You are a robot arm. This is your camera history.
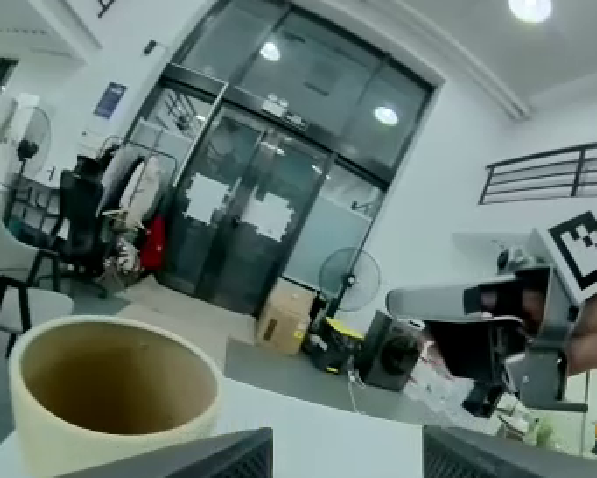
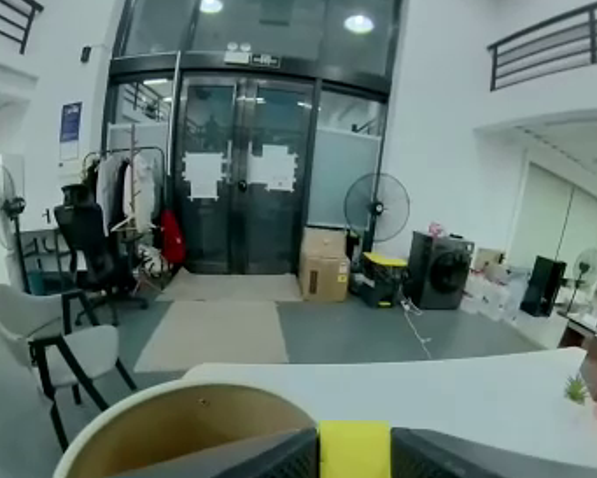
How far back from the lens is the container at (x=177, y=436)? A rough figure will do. 0.2 metres
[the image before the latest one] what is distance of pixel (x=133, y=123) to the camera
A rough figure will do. 3.3 metres
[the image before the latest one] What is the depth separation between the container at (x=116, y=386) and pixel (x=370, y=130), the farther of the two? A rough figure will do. 3.6 metres
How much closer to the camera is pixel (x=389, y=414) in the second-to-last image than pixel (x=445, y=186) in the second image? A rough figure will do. 1.2 metres
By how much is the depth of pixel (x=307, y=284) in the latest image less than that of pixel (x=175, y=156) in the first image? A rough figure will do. 0.7 metres
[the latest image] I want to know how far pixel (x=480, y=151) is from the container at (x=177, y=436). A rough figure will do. 4.3 metres
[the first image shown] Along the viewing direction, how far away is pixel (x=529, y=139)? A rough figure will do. 3.2 metres
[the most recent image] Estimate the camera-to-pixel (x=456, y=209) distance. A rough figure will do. 3.3 metres
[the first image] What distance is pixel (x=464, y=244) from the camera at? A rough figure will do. 3.6 metres
